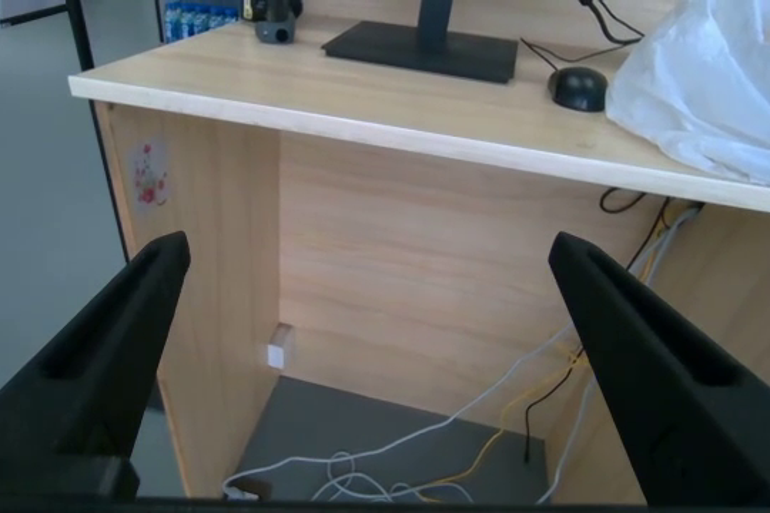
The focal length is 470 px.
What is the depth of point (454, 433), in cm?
111.4
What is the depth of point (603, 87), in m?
0.440
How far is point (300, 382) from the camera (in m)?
1.214
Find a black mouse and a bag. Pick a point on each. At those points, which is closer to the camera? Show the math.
Black mouse: at (578, 84), depth ≈ 44.3 cm
Bag: at (702, 91), depth ≈ 34.5 cm
Depths: 34.5 < 44.3
Closer: bag
